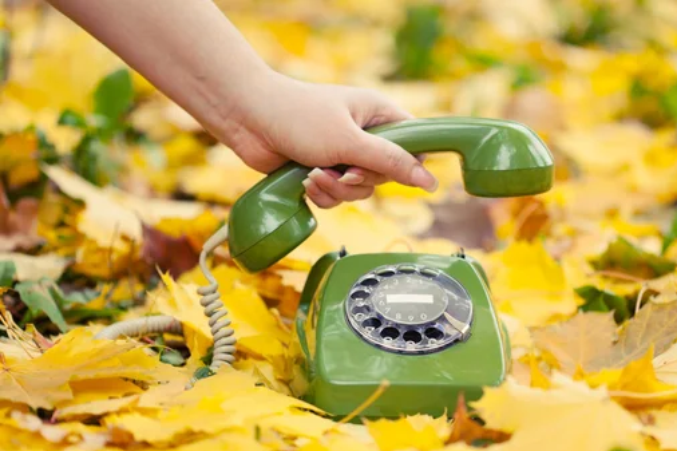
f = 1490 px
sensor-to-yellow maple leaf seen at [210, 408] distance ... 39.7 in.
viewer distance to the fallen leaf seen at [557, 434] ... 37.6 in.
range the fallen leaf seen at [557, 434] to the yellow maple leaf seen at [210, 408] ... 9.3 in.
